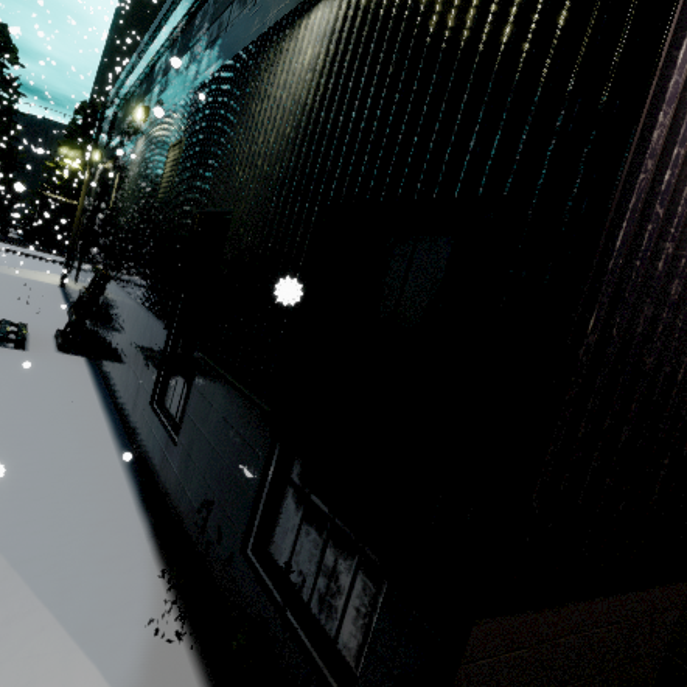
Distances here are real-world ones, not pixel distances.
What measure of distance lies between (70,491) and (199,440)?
167cm

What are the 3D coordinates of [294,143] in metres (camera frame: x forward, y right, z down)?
(4.24, -0.39, -1.65)

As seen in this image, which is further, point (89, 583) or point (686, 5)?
point (89, 583)

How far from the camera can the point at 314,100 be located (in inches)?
160

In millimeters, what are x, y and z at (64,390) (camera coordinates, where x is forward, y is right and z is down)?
(8482, -4581, 811)

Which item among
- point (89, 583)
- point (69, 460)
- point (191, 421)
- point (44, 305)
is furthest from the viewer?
point (44, 305)

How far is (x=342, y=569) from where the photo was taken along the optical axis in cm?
279

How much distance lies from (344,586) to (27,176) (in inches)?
2673

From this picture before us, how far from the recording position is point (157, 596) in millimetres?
3949

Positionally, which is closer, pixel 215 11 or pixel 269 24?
pixel 269 24

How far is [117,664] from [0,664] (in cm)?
63

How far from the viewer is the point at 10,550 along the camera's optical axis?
159 inches

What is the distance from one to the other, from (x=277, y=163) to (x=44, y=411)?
5310mm

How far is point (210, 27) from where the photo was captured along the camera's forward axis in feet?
28.3

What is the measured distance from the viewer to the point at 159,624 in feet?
12.0

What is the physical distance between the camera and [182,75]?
9045 millimetres

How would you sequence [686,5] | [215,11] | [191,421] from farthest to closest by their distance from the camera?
[215,11] → [191,421] → [686,5]

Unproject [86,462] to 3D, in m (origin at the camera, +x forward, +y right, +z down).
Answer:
(6.03, -3.03, 1.43)

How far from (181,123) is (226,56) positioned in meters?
1.94

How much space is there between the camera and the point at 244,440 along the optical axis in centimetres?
388

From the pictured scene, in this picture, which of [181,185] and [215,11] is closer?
[181,185]

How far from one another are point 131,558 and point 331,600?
2.36 meters

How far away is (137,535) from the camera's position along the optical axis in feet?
15.5
